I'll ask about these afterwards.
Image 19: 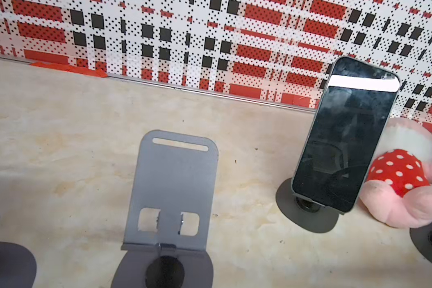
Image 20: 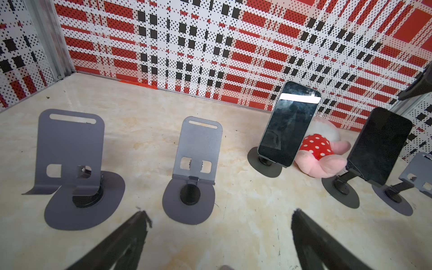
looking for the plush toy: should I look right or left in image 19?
Right

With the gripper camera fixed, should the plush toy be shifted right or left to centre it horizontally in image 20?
Left

